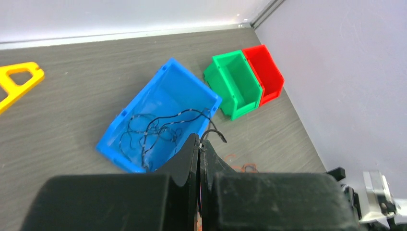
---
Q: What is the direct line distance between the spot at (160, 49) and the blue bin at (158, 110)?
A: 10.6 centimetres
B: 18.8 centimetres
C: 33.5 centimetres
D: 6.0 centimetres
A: B: 18.8 centimetres
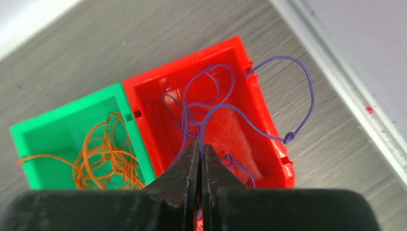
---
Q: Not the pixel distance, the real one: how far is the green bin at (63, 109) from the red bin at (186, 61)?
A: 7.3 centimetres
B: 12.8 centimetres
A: B: 12.8 centimetres
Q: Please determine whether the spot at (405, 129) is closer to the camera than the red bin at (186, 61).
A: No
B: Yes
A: A: No
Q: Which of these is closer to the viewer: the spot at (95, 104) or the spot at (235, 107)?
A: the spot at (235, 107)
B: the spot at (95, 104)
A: B: the spot at (95, 104)
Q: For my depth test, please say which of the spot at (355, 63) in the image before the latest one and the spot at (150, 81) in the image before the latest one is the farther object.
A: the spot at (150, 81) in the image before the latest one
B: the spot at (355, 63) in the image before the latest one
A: B: the spot at (355, 63) in the image before the latest one
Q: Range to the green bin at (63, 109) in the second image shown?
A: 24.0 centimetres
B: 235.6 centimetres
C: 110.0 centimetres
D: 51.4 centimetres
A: A: 24.0 centimetres
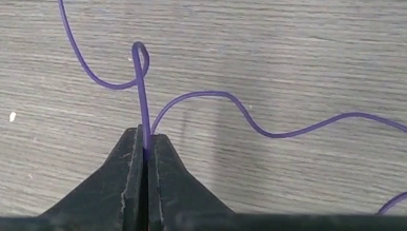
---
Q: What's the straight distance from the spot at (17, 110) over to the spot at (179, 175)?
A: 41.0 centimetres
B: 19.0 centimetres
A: B: 19.0 centimetres
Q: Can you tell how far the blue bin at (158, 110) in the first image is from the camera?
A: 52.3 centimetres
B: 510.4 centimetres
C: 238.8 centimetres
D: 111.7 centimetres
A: A: 52.3 centimetres
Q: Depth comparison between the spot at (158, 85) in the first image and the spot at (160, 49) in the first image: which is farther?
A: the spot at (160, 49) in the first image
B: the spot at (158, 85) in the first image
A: A: the spot at (160, 49) in the first image
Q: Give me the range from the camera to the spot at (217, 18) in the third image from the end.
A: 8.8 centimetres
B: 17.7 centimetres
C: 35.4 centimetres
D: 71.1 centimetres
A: D: 71.1 centimetres
